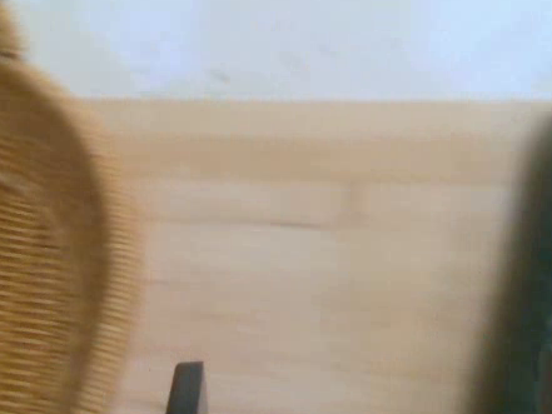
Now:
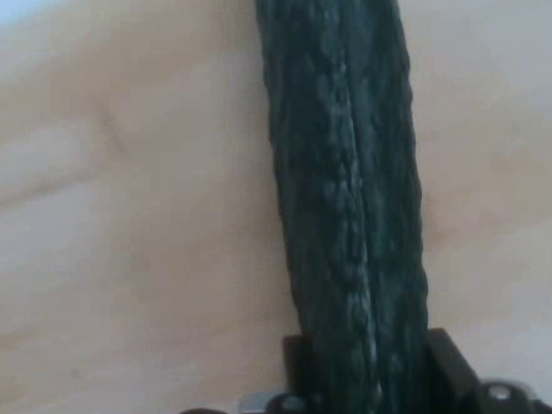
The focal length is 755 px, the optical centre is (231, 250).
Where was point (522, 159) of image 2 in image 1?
out of view
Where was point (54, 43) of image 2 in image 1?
[329, 124]
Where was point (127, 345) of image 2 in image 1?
[305, 358]
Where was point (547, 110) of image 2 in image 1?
out of view
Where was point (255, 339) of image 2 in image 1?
[403, 392]
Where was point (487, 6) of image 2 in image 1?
out of view
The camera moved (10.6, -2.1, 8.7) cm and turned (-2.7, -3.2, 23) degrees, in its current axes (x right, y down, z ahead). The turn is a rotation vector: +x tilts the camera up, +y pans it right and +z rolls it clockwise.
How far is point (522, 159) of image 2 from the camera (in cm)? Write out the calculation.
Same point in image 1: out of view, so can't triangulate
Estimated depth ≈ 24.3 cm
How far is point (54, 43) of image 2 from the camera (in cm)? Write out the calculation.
Same point in image 1: (329, 124)
Lens distortion: small
With the camera's turn undone = (329, 124) rotated by (2.7, 3.2, -23) degrees = (307, 50)
Parallax in x = 307 - 54 = 253 px
Pixels from centre = 307 - 231 = 76 px
Depth = (focal length * move right - pixels from centre * move ahead) / parallax = (755 * 10.6 - 76 * 8.7) / 253 = (8003 - 661.2) / 253 = 7341.8 / 253 = 29.0 cm
